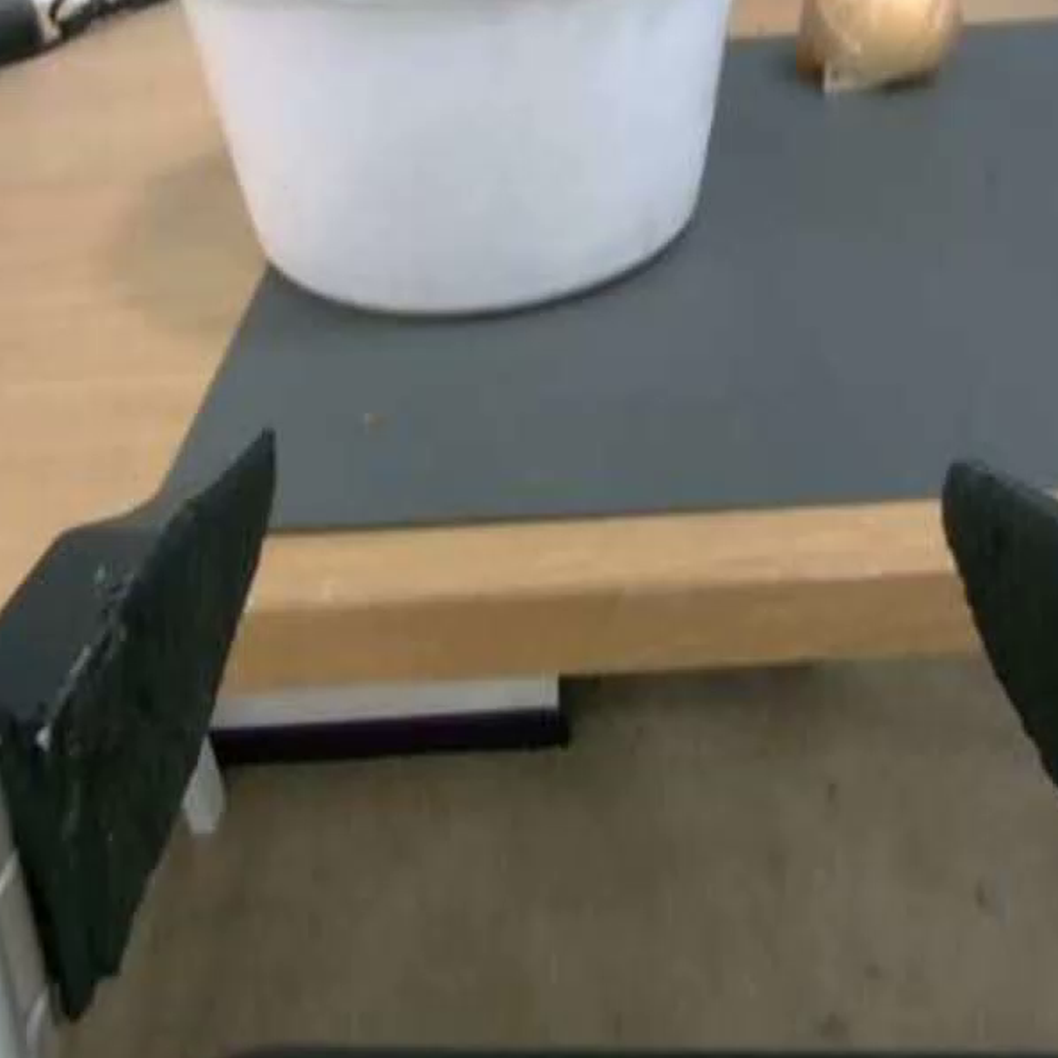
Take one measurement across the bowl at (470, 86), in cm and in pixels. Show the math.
Actual span ≈ 18.6 cm
Edge pixels: (212, 101), (720, 72)
Apparent span = √((720 − 212)² + (101 − 72)²) = 509 px
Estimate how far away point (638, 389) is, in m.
0.29
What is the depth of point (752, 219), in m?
0.37
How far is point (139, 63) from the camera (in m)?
0.61
